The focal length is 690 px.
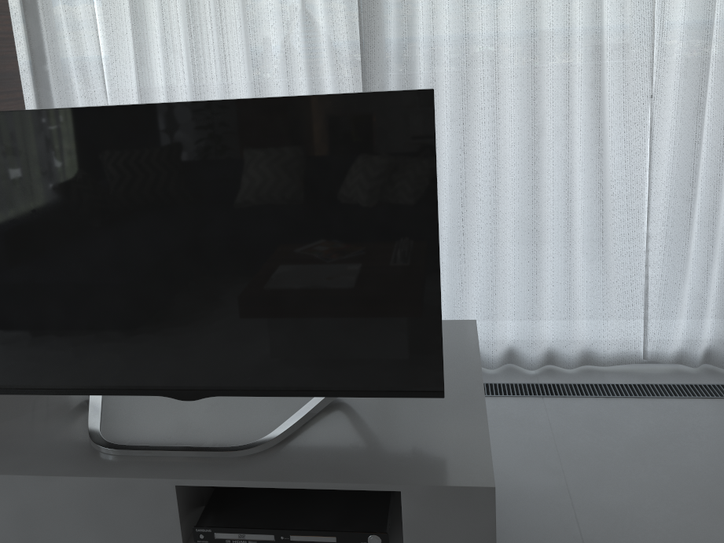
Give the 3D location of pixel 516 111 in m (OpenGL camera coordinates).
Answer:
(0.61, 0.63, -2.72)

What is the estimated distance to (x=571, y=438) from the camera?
2520 mm

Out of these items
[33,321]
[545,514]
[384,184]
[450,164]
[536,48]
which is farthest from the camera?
[450,164]

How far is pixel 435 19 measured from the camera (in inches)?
102

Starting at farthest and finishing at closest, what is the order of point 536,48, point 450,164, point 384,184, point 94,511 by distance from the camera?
point 450,164 → point 536,48 → point 94,511 → point 384,184

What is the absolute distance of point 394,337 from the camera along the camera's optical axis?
5.24 feet

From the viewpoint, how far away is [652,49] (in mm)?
2547

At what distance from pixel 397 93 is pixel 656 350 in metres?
2.02

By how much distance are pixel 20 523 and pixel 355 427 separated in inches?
30.9

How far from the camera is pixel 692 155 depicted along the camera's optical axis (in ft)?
8.60

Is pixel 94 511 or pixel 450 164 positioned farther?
pixel 450 164

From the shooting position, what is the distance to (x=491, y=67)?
8.65 ft

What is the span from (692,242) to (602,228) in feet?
1.23

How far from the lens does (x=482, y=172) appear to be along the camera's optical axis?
9.17ft

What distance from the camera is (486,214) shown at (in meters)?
2.84

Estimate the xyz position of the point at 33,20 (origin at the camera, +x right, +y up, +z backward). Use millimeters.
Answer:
(-1383, 1054, -2817)

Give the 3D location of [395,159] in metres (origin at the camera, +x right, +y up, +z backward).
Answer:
(0.07, 0.24, -1.47)

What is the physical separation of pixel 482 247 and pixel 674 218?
0.76 m

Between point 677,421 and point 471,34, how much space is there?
5.28 feet

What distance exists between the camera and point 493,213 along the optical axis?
2809mm

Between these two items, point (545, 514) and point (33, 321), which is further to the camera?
point (545, 514)

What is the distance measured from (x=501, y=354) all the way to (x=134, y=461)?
5.87 feet

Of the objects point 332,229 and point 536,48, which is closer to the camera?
point 332,229
